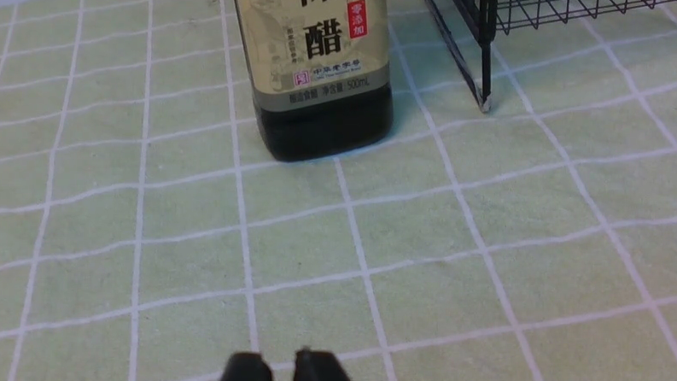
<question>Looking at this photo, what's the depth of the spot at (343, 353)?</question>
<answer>~12 in</answer>
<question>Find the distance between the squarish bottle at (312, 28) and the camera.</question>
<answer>~14 in</answer>
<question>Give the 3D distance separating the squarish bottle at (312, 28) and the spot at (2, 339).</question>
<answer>~8 in</answer>
